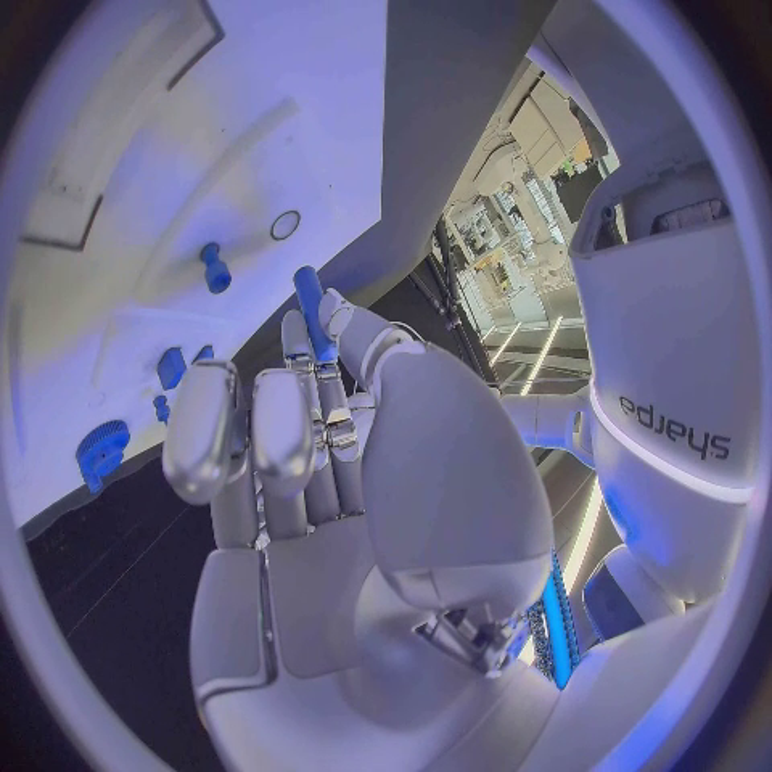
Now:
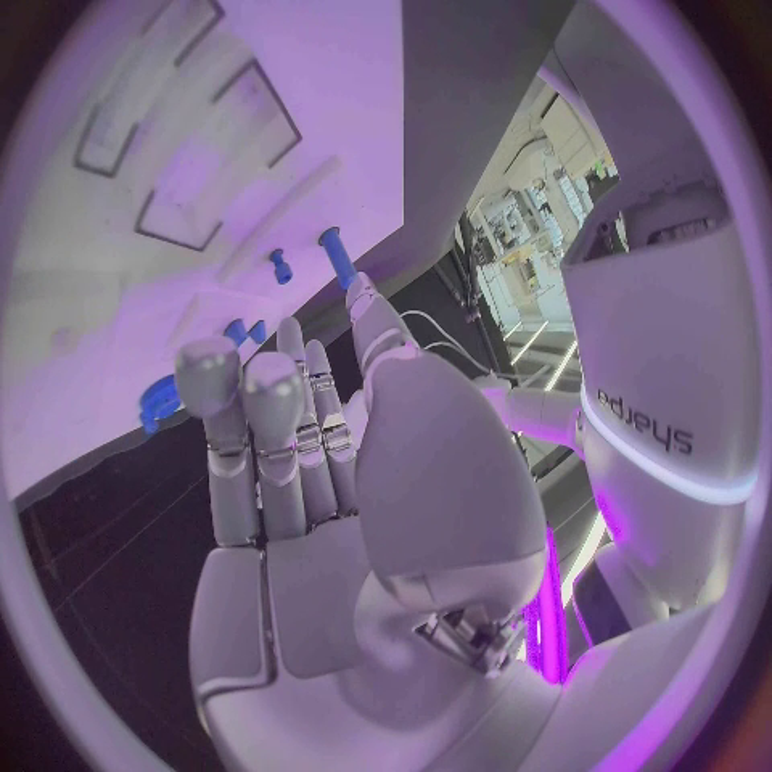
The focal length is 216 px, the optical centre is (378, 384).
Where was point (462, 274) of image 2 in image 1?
[439, 280]
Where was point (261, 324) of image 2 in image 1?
[208, 350]
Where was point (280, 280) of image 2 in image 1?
[213, 287]
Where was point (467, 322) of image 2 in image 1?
[447, 329]
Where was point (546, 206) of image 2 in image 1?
[515, 209]
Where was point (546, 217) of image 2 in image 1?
[515, 221]
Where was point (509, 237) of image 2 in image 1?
[479, 243]
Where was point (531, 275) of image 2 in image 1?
[503, 279]
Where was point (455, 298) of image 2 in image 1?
[434, 305]
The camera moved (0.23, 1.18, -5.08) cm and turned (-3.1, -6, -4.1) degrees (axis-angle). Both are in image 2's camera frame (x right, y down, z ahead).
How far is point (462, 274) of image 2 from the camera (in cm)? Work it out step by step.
Match in image 1: (439, 280)
Lens distortion: too large to triangulate
Depth by eye ≈ 68.8 cm
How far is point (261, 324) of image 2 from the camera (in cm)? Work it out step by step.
Match in image 1: (208, 350)
Lens distortion: too large to triangulate
Depth by eye ≈ 21.6 cm
